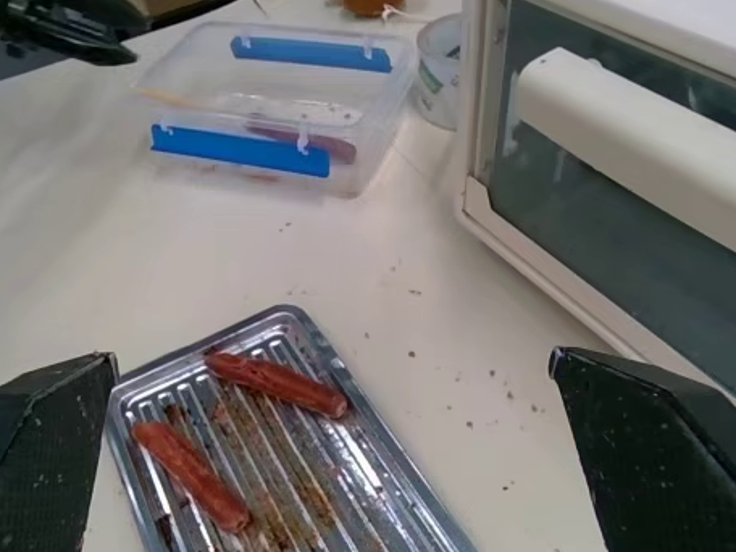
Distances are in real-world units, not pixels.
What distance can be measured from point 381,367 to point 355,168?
0.165 meters

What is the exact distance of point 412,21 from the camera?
70.2cm

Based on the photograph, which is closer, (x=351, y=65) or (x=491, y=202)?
(x=491, y=202)

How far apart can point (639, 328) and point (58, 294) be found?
37.4 centimetres

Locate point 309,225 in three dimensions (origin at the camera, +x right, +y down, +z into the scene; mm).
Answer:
(-44, -37, 475)

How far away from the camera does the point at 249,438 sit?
0.342m

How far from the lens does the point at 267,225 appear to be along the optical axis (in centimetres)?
47.8

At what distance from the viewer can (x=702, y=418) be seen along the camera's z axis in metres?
0.074

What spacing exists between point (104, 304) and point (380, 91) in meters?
0.294

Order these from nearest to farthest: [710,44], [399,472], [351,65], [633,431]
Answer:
[633,431], [710,44], [399,472], [351,65]

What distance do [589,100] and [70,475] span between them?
23.9 cm

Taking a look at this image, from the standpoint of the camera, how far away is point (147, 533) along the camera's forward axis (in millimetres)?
300

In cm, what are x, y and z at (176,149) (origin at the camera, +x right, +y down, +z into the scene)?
(-14.7, -9.7, 48.6)

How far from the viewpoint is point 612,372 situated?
0.089m

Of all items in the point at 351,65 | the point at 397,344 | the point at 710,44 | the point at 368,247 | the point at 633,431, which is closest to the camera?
the point at 633,431

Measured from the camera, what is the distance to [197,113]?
46.9 centimetres

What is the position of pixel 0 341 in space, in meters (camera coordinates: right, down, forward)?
(-0.251, 0.044, 0.414)

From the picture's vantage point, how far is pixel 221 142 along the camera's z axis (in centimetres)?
47.2

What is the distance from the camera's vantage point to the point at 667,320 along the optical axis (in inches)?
12.78

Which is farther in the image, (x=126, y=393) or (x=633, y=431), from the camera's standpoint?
(x=126, y=393)

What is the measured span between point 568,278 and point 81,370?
0.313 m

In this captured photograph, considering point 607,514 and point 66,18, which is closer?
point 607,514

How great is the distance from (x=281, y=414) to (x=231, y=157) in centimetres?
21.1
